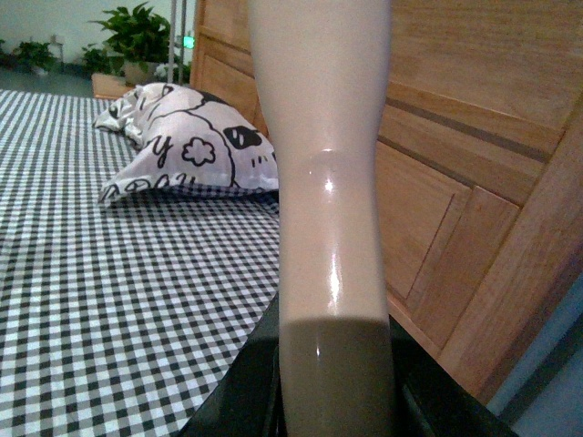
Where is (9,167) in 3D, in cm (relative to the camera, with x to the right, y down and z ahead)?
(-60.4, -11.7, 76.8)

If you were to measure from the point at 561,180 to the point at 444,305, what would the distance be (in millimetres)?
217

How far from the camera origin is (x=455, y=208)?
48.8cm

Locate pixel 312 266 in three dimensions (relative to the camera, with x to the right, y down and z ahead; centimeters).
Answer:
(0.4, 0.9, 7.5)

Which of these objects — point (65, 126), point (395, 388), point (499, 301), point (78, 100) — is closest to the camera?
point (395, 388)

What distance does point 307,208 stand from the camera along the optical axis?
80mm

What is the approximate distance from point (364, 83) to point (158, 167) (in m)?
0.68

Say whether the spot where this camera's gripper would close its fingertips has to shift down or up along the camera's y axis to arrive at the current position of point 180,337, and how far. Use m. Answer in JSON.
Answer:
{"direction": "down", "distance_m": 0.125}

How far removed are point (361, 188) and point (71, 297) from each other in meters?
0.52

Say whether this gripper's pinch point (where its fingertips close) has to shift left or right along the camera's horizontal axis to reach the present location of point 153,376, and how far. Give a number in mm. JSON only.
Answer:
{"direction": "left", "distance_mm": 163}

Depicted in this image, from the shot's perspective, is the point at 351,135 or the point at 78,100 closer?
the point at 351,135

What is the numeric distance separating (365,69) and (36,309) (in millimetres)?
517

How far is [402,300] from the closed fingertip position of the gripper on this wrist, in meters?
0.51

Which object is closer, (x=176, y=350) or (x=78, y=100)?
(x=176, y=350)

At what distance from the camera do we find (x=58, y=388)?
37.0 cm

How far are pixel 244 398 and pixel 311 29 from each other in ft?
0.28

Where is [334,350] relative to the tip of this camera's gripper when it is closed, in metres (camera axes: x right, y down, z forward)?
(0.000, 0.001, -0.032)

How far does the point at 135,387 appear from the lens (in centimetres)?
38.9

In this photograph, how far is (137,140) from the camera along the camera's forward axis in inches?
37.72

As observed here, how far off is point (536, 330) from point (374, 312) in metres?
0.46

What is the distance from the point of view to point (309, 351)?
69 millimetres

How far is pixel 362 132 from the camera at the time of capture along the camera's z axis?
87 mm

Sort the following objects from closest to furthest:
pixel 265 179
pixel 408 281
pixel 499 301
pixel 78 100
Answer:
pixel 499 301, pixel 408 281, pixel 265 179, pixel 78 100

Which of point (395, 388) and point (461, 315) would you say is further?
point (461, 315)

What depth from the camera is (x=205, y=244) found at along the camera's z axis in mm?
668

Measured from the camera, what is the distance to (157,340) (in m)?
0.45

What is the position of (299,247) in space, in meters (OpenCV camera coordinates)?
(0.002, 0.005, 0.078)
